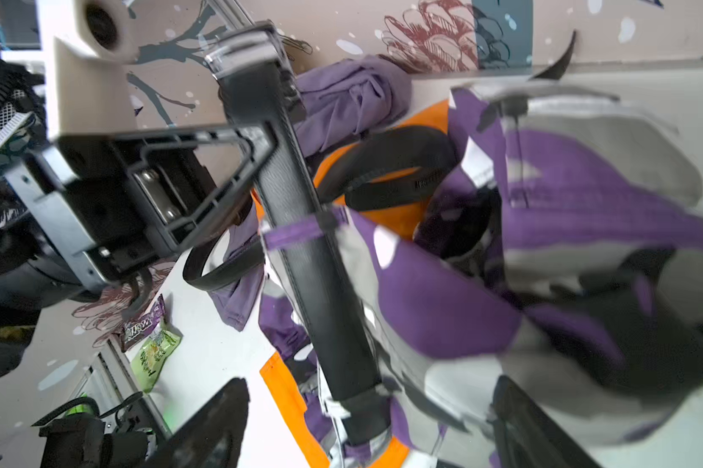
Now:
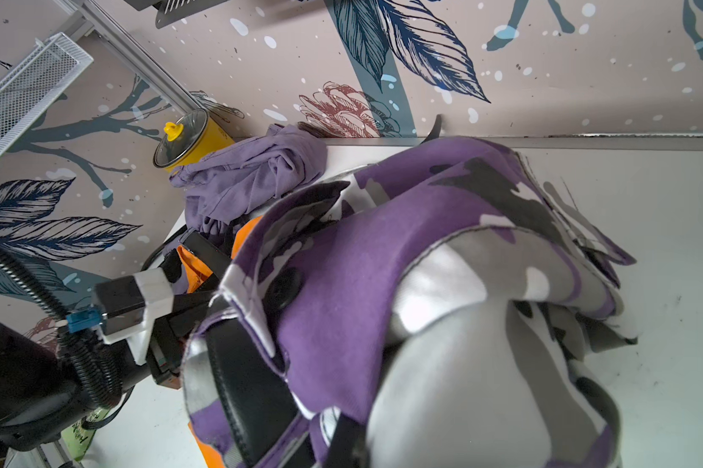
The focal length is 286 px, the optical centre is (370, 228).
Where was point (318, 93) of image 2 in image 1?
[410, 12]
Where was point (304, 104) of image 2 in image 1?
[388, 29]
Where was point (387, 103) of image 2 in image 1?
[502, 18]
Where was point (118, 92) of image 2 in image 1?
[185, 16]
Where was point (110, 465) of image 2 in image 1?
[177, 401]
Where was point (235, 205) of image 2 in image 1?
[311, 138]
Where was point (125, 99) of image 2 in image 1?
[191, 25]
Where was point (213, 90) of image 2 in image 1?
[281, 19]
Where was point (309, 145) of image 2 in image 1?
[396, 75]
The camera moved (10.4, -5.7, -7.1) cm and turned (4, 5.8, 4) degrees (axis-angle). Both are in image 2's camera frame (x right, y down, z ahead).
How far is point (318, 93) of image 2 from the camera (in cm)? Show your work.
In image 1: (410, 12)
Lens distortion: small, but non-square pixels can throw off triangulation
Depth by eye ≈ 60.1 cm
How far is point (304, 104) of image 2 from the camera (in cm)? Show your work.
In image 1: (388, 29)
Lens distortion: small, but non-square pixels can throw off triangulation
Depth by eye ≈ 64.4 cm
